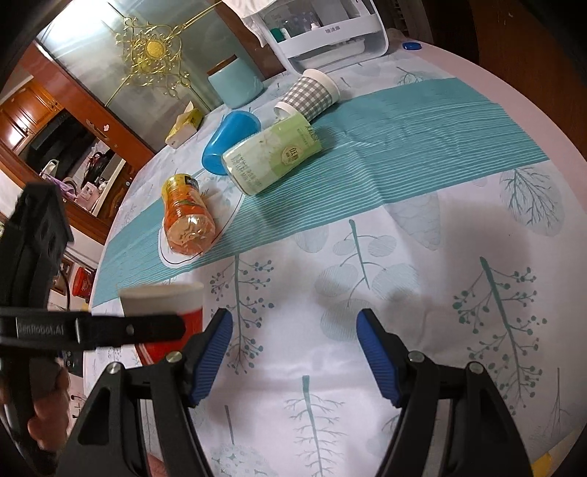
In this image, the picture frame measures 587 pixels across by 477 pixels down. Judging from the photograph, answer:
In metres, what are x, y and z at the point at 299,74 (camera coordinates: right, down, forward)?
(0.011, -0.398, 0.384)

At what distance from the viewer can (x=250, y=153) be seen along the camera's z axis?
0.216 m

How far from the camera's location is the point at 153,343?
112mm

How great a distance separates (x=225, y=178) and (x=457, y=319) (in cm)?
34.4

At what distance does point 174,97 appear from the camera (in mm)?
561

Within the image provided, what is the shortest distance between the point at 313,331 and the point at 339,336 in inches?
0.86

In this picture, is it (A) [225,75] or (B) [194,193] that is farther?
(A) [225,75]

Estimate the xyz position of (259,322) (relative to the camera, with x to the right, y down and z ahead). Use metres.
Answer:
(-0.031, 0.063, 0.196)

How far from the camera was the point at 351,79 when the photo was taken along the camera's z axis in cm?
32.6

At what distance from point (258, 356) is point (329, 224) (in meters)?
0.137

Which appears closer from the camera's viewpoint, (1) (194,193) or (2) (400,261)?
(2) (400,261)

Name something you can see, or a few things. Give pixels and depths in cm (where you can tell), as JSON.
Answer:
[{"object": "teal runner", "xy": [403, 146], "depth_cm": 20.9}, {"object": "pale green cup", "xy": [271, 157], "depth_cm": 21.8}, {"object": "orange bottle", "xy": [187, 219], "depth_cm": 23.5}, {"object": "white appliance", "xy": [330, 33]}, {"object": "checked cup", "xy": [308, 97], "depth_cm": 25.8}, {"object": "blue cup", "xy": [229, 141], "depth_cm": 29.3}]

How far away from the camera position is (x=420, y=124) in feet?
0.694

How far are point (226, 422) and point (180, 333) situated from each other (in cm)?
11.4

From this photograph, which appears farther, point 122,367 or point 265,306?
point 265,306

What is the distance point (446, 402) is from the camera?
102 mm

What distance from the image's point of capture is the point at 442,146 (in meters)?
0.186

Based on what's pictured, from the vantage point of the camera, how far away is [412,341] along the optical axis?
134 mm
